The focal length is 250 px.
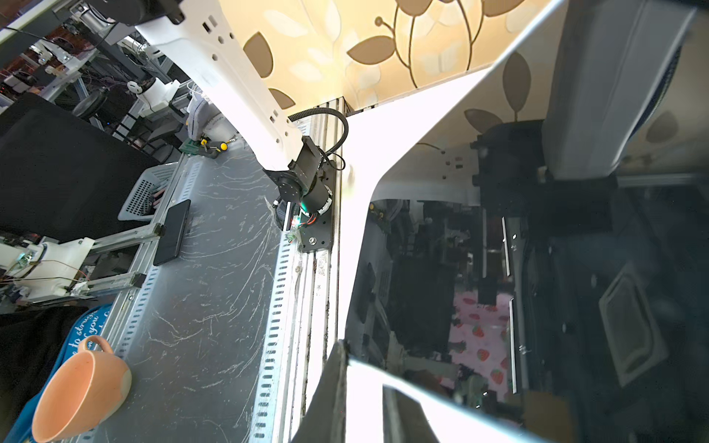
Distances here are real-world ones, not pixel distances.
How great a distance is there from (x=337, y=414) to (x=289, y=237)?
1.394 feet

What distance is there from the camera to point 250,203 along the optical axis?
58.8cm

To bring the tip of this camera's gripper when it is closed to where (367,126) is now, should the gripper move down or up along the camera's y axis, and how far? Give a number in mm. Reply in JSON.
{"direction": "up", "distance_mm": 245}

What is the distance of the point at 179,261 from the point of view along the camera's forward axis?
1.913 ft

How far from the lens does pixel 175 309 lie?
518 millimetres

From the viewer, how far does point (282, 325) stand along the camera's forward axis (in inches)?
16.22

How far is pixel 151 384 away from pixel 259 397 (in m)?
0.245

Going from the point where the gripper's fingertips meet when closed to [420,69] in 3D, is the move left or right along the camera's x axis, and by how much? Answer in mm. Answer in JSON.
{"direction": "right", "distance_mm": 147}

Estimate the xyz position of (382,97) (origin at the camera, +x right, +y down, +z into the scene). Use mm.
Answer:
(60, -297, 663)

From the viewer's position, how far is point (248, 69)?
288 mm

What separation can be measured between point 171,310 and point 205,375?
17.9cm

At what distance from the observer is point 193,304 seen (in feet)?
1.660

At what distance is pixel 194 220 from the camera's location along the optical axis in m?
0.636

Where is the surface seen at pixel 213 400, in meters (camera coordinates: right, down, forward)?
(-0.236, 0.275, 0.397)

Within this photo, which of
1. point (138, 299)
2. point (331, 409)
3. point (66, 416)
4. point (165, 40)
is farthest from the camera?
point (138, 299)

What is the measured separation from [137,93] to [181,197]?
65.3 centimetres

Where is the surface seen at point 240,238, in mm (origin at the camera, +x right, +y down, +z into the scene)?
(-263, 44, 544)

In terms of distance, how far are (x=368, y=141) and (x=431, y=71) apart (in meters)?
0.246

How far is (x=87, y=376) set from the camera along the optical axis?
17.46 inches

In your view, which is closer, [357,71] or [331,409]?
[331,409]

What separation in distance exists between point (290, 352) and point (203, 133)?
28.05 inches

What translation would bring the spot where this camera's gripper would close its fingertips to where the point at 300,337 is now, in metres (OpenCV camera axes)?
(-0.096, 0.129, 0.299)

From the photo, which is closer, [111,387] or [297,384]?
[297,384]

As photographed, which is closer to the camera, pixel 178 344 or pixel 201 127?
pixel 178 344

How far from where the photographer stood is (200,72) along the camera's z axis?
251mm

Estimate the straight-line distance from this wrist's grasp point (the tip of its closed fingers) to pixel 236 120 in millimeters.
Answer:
305

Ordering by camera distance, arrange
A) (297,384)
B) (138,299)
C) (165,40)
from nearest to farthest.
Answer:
1. (165,40)
2. (297,384)
3. (138,299)
